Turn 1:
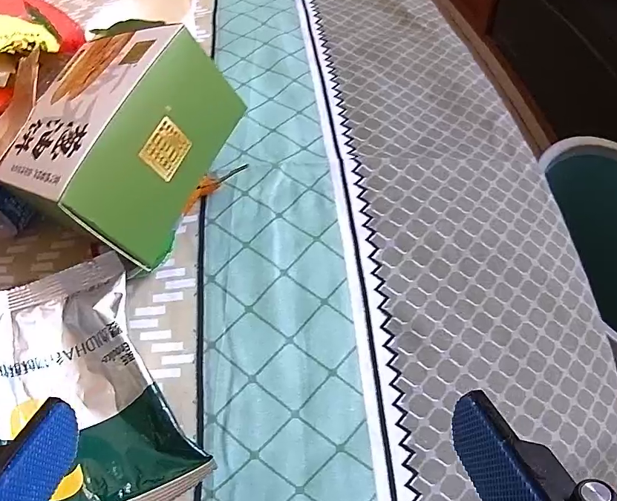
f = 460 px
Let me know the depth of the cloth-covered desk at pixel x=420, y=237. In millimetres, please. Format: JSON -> {"result_mm": 245}
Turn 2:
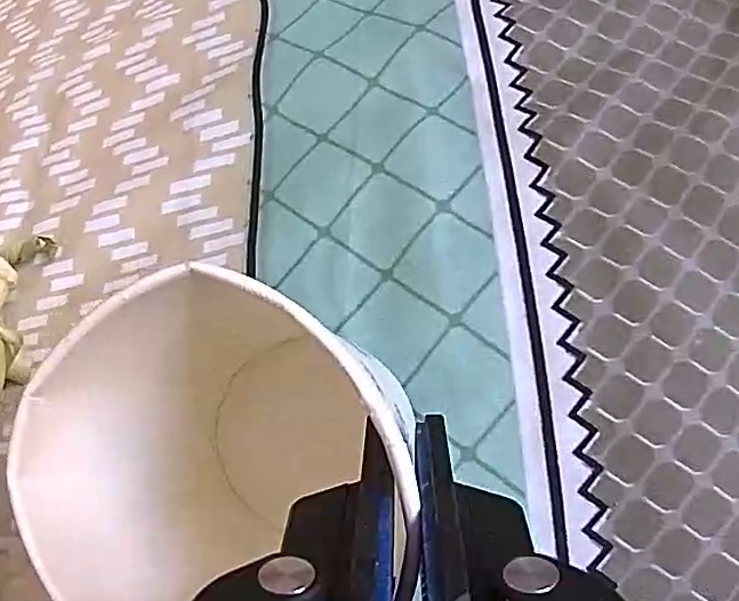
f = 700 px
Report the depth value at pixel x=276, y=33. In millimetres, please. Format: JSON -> {"result_mm": 255}
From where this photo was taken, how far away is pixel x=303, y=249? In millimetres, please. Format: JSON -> {"result_mm": 212}
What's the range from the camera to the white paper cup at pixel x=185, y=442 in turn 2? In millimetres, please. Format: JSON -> {"result_mm": 142}
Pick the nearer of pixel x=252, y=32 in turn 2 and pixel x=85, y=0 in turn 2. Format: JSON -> {"result": "pixel x=252, y=32 in turn 2"}
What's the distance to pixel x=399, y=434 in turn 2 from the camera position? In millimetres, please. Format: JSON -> {"result_mm": 103}
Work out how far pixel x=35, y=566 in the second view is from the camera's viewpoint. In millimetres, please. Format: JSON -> {"result_mm": 112}
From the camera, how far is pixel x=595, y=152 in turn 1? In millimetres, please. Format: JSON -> {"result_mm": 378}
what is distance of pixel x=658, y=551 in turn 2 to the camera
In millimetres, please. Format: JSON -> {"result_mm": 146}
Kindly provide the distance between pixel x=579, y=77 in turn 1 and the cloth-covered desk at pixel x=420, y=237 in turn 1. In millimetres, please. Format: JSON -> {"result_mm": 741}
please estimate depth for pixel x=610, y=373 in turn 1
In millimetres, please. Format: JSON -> {"result_mm": 205}
